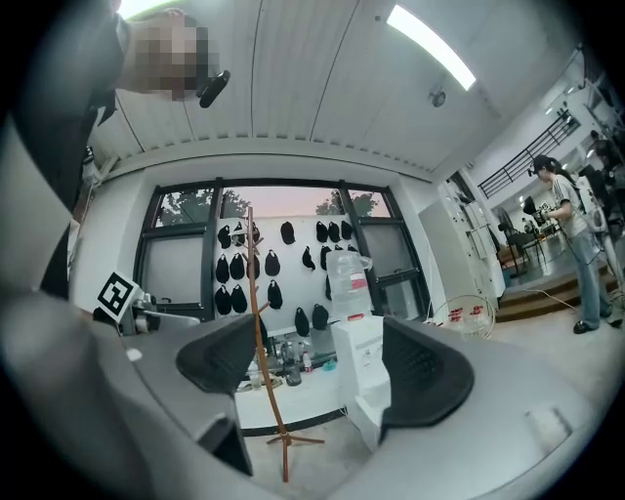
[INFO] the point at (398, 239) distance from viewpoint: 2.01 m
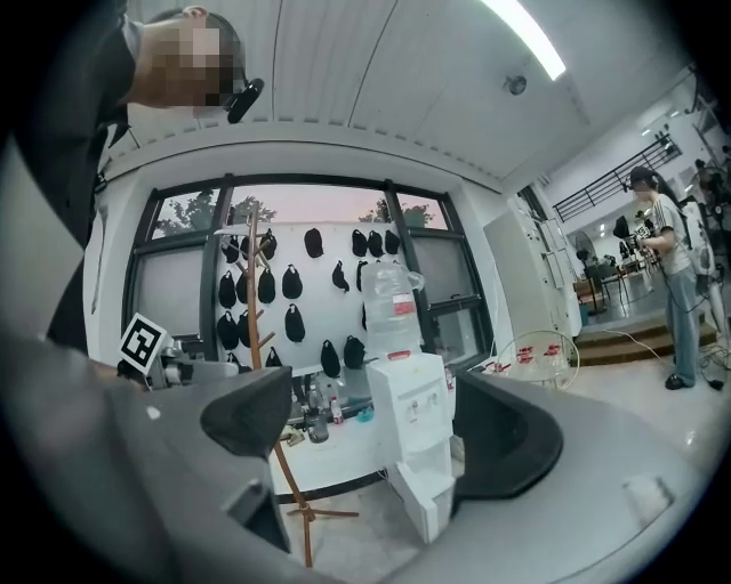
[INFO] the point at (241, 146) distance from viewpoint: 1.05 m
